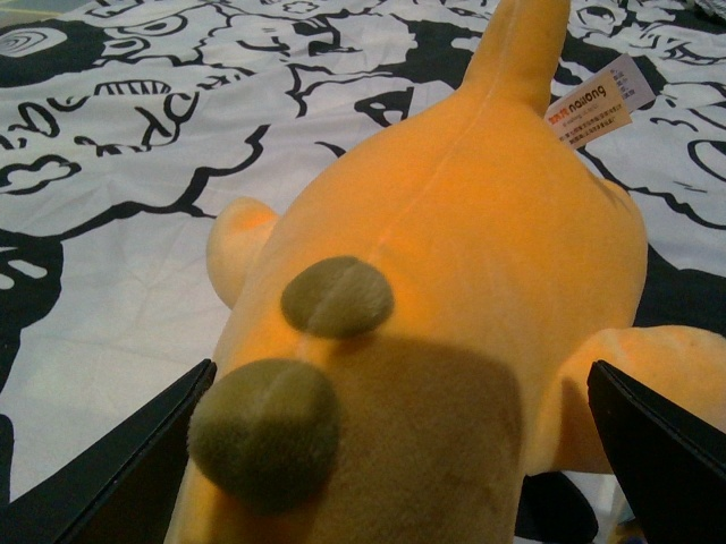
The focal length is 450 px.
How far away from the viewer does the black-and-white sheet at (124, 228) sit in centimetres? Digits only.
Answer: 29.7
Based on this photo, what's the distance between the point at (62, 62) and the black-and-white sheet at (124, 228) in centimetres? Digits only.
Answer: 40.2
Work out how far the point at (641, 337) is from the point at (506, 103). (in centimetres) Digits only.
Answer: 8.9
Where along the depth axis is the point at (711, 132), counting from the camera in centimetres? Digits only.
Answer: 43.1
